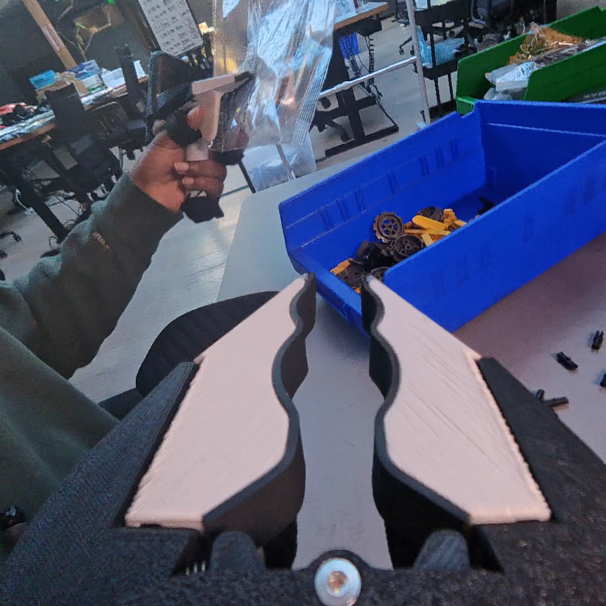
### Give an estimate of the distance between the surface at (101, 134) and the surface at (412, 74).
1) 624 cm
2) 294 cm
2

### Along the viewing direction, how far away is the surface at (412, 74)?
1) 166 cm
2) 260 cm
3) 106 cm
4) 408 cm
4

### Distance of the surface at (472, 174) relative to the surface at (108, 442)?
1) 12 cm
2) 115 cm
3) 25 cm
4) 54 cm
4

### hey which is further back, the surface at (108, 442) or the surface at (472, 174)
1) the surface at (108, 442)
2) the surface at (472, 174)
2

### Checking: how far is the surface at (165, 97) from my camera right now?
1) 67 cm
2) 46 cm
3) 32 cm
2

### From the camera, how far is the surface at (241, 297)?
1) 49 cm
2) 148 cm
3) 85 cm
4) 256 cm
1

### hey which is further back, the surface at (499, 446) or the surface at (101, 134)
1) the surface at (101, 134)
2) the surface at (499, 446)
1

